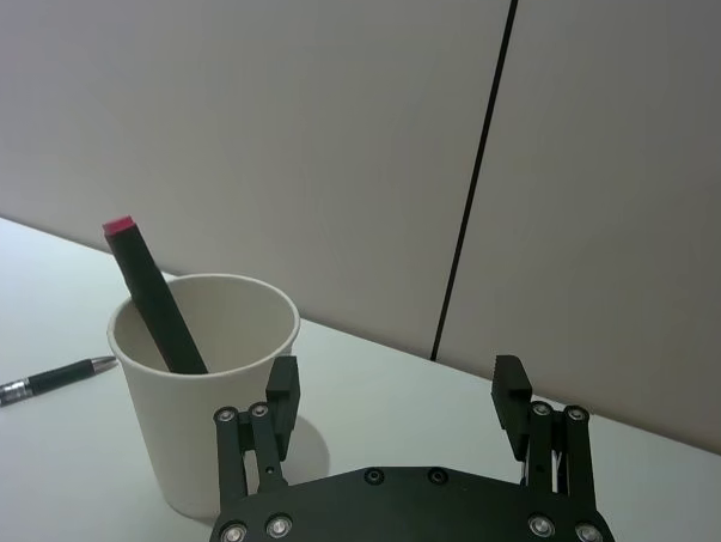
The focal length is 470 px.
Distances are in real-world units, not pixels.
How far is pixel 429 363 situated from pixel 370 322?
63 mm

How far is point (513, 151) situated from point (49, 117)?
43.5 centimetres

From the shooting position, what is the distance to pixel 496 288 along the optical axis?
359 mm

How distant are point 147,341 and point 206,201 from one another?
0.210 m

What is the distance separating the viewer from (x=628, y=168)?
29.1 centimetres

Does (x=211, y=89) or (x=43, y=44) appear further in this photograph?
(x=43, y=44)

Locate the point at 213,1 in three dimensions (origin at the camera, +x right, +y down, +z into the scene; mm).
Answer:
(-109, -200, 347)

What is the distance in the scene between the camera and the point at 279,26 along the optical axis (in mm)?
337

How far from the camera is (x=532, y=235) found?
1.087ft

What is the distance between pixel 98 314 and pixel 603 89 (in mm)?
423

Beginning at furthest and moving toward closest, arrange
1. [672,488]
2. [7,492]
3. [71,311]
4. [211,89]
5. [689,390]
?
[71,311] → [211,89] → [689,390] → [672,488] → [7,492]

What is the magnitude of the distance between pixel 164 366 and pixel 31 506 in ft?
0.340

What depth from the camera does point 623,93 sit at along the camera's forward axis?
0.276 m

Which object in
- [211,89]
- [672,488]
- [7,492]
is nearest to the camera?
[7,492]

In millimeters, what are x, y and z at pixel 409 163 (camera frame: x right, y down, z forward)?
(36, -79, 344)

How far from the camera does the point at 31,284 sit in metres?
0.435

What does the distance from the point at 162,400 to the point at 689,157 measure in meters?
0.319

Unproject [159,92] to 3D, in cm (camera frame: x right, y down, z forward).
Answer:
(-17.0, -15.1, 39.8)

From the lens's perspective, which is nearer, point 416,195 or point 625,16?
point 625,16

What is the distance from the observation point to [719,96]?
258mm

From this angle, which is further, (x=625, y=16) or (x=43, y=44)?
(x=43, y=44)

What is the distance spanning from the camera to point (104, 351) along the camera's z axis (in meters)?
0.369

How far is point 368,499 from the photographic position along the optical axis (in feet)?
0.366
